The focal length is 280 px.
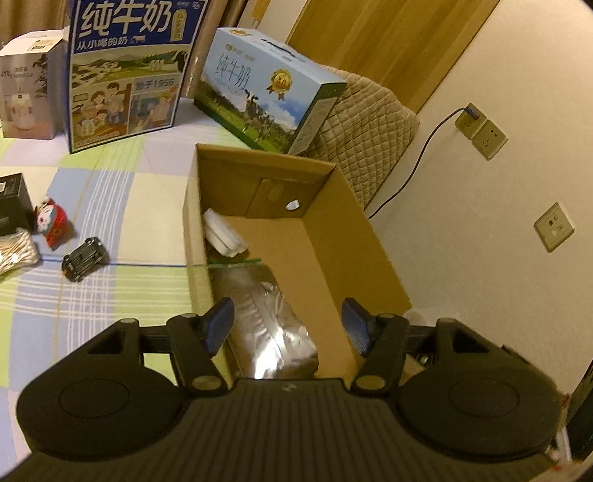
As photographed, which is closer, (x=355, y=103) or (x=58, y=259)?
(x=58, y=259)

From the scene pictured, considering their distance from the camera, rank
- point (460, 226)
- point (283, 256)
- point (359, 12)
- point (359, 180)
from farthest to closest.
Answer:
point (359, 180) → point (460, 226) → point (359, 12) → point (283, 256)

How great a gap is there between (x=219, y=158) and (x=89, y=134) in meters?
0.269

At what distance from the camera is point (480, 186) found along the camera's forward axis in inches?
24.86

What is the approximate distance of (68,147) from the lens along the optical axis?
33.6 centimetres

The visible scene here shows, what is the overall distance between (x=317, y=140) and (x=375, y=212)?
39.6cm

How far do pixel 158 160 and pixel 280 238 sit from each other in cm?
25.5

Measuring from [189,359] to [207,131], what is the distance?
0.560 metres

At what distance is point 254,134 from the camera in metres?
0.535

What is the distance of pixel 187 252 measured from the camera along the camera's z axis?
334mm

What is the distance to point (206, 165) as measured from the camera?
331mm

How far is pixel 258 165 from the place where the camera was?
1.182 ft

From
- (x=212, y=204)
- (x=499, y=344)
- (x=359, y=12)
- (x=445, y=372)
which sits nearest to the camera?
(x=445, y=372)

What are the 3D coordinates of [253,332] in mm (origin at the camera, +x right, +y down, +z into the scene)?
(-44, 95, 275)

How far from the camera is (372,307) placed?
34.6 cm

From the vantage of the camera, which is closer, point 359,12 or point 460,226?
point 359,12

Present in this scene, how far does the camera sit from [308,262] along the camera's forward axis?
1.463 feet

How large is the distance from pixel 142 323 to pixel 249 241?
0.200m

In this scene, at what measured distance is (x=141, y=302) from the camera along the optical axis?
0.971ft

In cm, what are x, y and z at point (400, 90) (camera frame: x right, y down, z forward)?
(31.8, -45.2, 71.2)

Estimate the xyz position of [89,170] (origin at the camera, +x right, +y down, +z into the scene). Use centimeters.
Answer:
(-33.6, -11.3, 35.4)

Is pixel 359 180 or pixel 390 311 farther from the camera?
pixel 359 180

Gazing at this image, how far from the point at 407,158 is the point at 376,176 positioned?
12.5 centimetres
